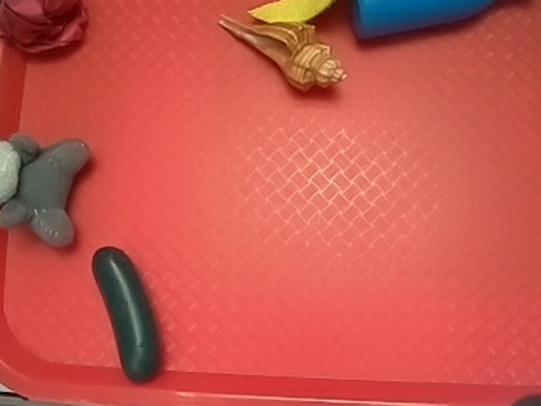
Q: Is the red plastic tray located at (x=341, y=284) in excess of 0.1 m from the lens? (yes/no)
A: yes
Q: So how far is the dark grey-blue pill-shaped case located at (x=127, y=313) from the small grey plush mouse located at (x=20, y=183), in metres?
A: 0.10
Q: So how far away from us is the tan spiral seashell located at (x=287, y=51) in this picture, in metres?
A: 0.30
